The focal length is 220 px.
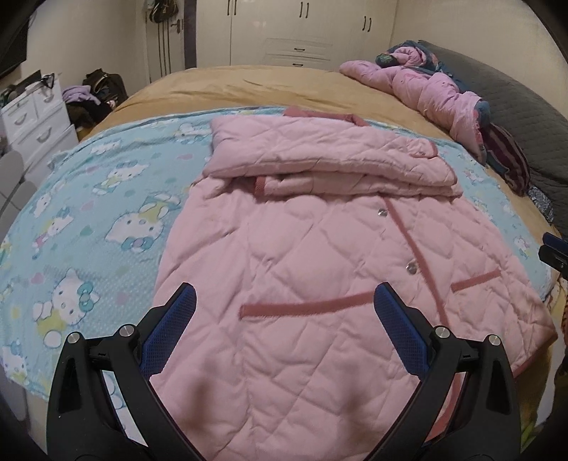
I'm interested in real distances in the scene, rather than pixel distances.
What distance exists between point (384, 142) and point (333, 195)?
6.15 inches

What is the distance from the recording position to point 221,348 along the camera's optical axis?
0.145 meters

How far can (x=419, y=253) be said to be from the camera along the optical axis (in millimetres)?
234

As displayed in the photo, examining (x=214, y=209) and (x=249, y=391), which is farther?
(x=214, y=209)

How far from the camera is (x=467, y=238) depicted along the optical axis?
25.4 cm

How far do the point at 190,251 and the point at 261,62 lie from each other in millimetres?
2602

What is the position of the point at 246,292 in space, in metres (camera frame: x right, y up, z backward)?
(-0.032, -0.058, -0.182)

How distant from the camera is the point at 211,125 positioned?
0.367 m

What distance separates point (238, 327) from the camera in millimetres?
160

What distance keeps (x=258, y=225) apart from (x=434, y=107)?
3.537 feet

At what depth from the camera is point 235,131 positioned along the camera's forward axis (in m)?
0.319

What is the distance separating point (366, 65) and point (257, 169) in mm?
1538

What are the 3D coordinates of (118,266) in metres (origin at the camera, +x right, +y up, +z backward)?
(-0.202, -0.049, -0.208)

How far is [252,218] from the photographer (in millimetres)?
251

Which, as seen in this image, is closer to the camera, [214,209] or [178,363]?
[178,363]

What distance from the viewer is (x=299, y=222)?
0.250m

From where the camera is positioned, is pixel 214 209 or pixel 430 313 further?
pixel 214 209

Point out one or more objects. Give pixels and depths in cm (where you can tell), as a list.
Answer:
- grey headboard (525, 117)
- pink quilted jacket (305, 270): 20.3 cm
- crumpled pink duvet (426, 89): 76.5 cm
- blue Hello Kitty sheet (99, 199): 27.8 cm
- striped cloth (508, 160)
